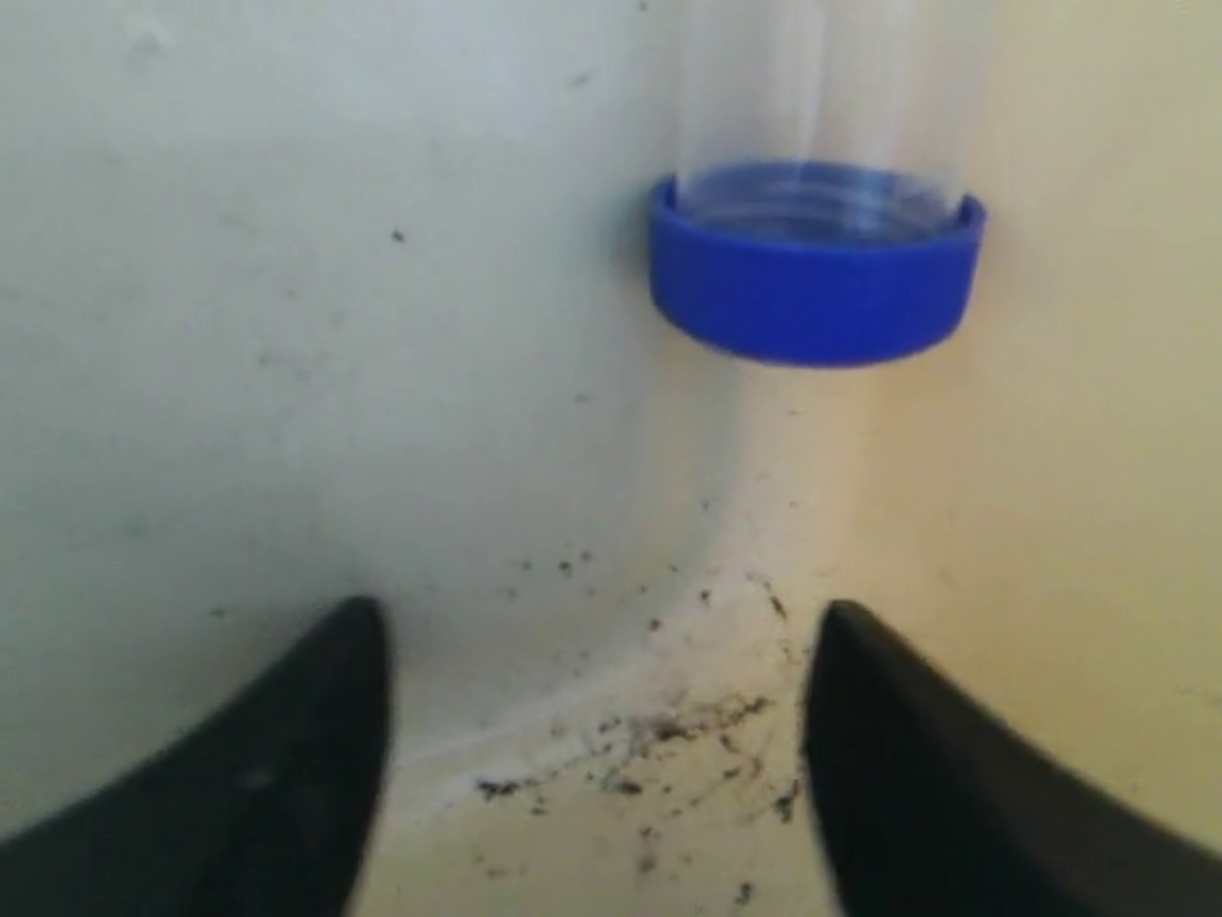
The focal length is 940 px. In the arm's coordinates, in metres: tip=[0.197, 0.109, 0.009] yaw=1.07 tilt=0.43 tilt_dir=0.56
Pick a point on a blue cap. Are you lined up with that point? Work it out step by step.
Blue cap: pixel (774, 300)
Spot straight below the gripper: (563, 596)
Error right in the picture ≈ 0.012 m
Error up in the picture ≈ 0.053 m
Picture right, in the arm's axes = (cos(yaw), sin(yaw)) = (cos(1.07), sin(1.07)) = (0.480, 0.877)
Picture up, in the arm's axes = (-sin(yaw), cos(yaw)) = (-0.877, 0.480)
Move = error right × picture right + error up × picture up = 0.012 × (0.480, 0.877) + 0.053 × (-0.877, 0.480) = (-0.041, 0.036) m
Goal = tip + move = (0.197, 0.109) + (-0.041, 0.036) = (0.156, 0.145) m
Distance to move = √((-0.041)² + 0.036²) = 0.055 m
Lined up (within 0.02 m)? 0.055 ≥ 0.02, so no
